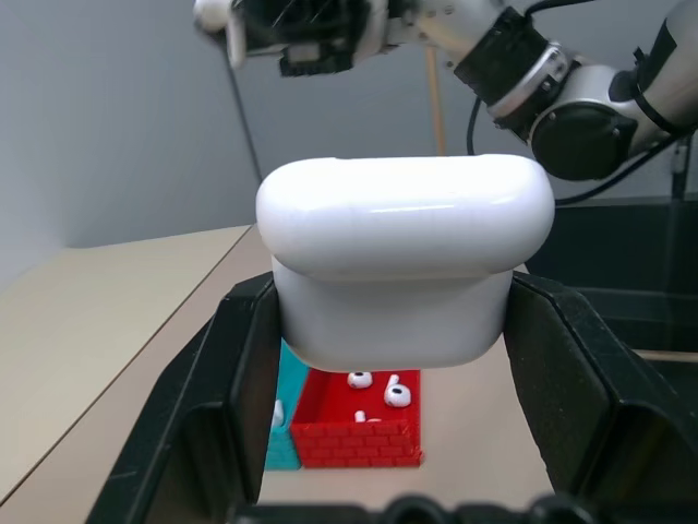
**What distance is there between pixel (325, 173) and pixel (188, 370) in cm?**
3.9

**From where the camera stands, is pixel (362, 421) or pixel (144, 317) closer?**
pixel (362, 421)

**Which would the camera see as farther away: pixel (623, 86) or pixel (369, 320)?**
pixel (623, 86)

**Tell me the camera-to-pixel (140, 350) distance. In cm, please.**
44.9

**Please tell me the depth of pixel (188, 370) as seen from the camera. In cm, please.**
6.5

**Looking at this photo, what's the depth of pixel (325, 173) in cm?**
7.4

